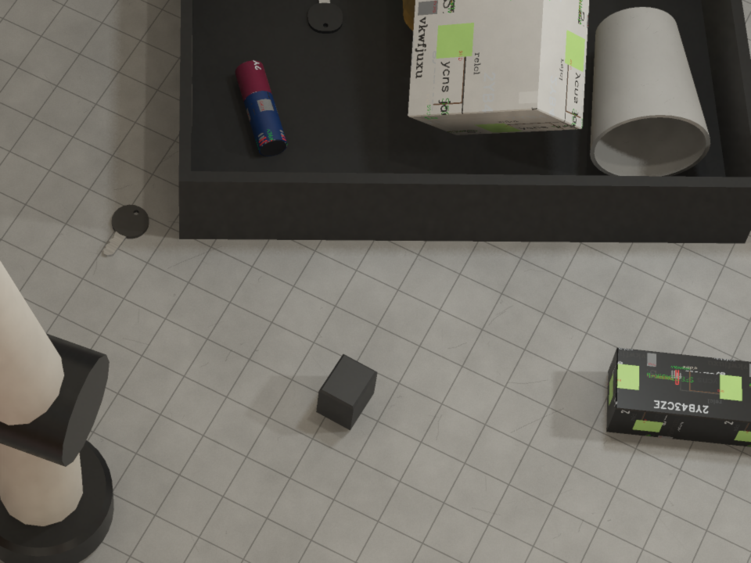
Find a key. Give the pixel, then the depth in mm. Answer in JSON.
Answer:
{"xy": [325, 17], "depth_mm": 1557}

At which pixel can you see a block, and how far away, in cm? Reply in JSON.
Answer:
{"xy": [346, 392], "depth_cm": 137.4}

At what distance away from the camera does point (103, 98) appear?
1.514 m

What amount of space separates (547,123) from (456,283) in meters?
0.129

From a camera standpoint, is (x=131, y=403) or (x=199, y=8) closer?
(x=131, y=403)

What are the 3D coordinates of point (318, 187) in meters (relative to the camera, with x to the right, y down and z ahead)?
(-0.038, -0.063, 1.409)

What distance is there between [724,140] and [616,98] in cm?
11.0

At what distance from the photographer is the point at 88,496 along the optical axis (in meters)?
1.323

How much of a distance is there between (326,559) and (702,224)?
35.9 cm

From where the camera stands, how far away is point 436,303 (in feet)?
4.763

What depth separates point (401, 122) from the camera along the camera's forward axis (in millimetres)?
1520

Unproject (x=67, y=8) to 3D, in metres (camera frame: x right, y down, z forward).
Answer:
(-0.227, -0.201, 1.550)

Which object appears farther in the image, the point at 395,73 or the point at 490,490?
the point at 395,73

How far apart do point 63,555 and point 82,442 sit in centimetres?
12.4

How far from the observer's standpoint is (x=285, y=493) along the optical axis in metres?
1.373

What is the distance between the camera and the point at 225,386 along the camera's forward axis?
140.8cm

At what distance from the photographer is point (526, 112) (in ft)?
4.589

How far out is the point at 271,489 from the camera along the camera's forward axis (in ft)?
4.505
